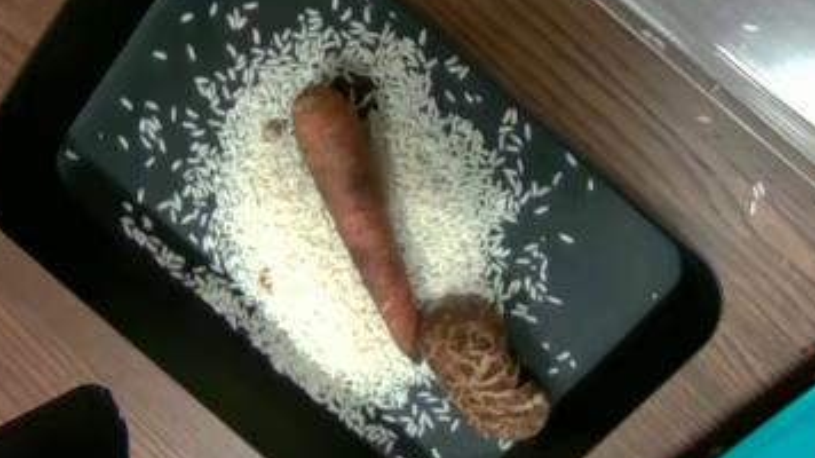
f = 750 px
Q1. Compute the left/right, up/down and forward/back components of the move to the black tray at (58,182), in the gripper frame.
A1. 19.7 cm left, 8.7 cm down, 23.6 cm forward

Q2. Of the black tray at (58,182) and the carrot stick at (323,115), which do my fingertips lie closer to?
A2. the carrot stick

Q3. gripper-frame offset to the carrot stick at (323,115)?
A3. 6.2 cm left, 4.0 cm down, 20.4 cm forward

